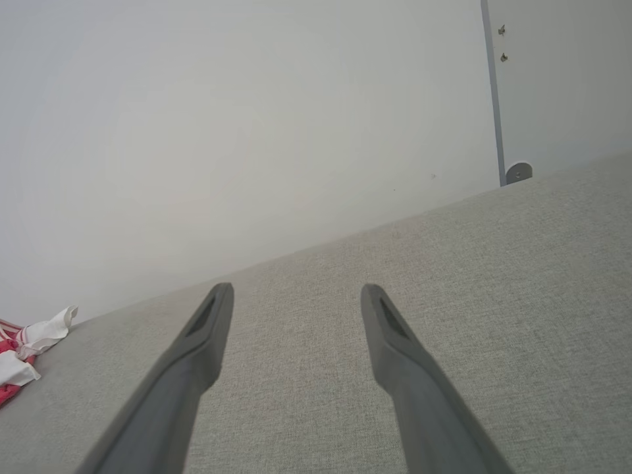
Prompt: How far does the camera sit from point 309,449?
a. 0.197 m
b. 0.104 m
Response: a.

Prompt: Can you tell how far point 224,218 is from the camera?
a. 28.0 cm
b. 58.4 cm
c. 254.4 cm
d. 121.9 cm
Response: b.

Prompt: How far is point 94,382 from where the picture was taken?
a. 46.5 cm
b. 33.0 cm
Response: b.

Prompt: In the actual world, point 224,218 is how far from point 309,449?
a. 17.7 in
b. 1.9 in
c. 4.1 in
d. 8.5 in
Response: a.

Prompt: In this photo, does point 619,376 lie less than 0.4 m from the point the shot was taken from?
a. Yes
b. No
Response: a.

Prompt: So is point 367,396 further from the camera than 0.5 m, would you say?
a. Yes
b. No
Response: b.

